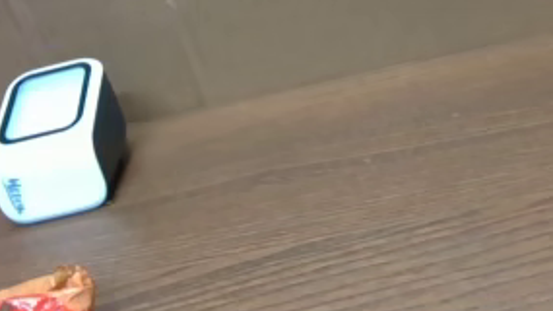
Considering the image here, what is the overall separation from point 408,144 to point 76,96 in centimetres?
27.9

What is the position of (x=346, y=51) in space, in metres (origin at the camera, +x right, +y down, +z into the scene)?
(0.071, -0.104, 0.624)

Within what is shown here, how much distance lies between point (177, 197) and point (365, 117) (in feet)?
0.563

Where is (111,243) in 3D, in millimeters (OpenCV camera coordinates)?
(-119, 65, 483)

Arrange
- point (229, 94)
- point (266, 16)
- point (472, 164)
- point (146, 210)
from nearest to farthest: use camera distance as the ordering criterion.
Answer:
point (472, 164), point (146, 210), point (266, 16), point (229, 94)

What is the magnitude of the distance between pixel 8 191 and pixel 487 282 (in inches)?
14.92

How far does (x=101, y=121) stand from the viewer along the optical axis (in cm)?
54.7

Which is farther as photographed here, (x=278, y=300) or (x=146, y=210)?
(x=146, y=210)

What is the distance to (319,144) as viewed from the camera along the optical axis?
0.526 meters

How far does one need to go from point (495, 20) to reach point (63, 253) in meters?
0.436

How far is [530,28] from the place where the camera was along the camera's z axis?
59.4cm

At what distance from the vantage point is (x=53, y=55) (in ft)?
2.145

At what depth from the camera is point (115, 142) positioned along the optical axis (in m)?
0.574

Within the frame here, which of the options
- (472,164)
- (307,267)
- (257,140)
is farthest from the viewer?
(257,140)

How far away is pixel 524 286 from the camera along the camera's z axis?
325 millimetres

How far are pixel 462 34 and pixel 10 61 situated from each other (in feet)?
1.479

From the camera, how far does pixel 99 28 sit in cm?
63.5

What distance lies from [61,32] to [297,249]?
1.206 ft

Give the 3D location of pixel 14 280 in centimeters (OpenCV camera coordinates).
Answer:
(-18.4, 8.9, 47.6)

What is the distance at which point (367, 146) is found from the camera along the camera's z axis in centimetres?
50.1

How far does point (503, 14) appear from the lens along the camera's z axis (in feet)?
1.935

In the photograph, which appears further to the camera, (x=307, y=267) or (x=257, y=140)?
(x=257, y=140)

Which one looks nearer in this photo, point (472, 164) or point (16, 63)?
point (472, 164)
